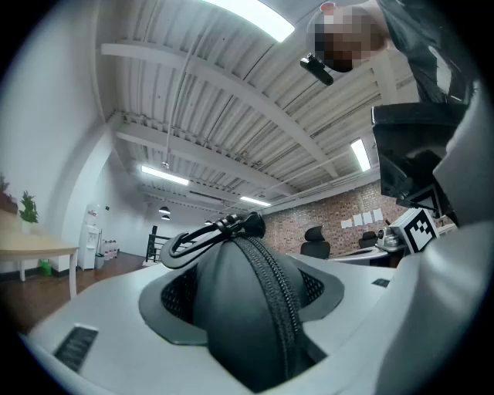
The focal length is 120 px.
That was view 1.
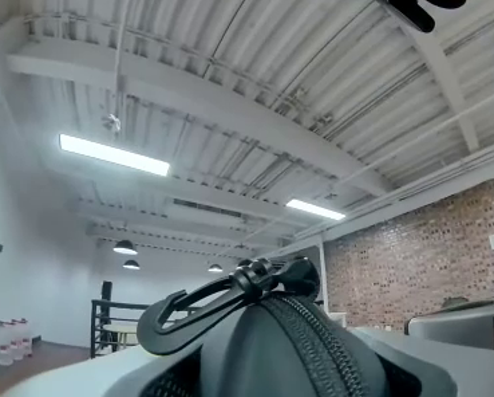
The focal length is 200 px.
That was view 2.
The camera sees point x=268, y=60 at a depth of 1.78 metres.
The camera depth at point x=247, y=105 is 2.11 metres.
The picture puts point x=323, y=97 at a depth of 2.07 metres.
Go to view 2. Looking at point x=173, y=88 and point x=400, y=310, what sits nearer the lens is point x=173, y=88.
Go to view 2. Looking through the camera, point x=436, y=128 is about 1.66 metres away.
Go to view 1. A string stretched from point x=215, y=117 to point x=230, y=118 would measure 0.29 metres.
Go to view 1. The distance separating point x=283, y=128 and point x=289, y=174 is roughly 2.05 metres.
